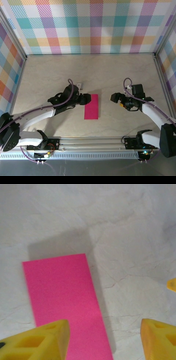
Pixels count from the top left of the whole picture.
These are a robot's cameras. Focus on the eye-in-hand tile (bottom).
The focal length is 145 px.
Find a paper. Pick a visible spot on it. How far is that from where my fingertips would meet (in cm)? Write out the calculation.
Where the fingertips would meet: pixel (104, 326), depth ≈ 9.3 cm
Paper: pixel (62, 290), depth ≈ 21.8 cm
Ahead = object depth − fingertip depth = 21.8 − 9.3 = 12.5 cm
Right of the fingertips ≈ -6.3 cm
Down from the fingertips ≈ -0.8 cm
Distance = √(ahead² + right² + down²) = √(12.5² + (-6.3)² + (-0.8)²) = 14.0 cm
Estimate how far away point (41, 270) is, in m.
0.209
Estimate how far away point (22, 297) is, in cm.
19.0
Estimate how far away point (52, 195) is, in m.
0.251
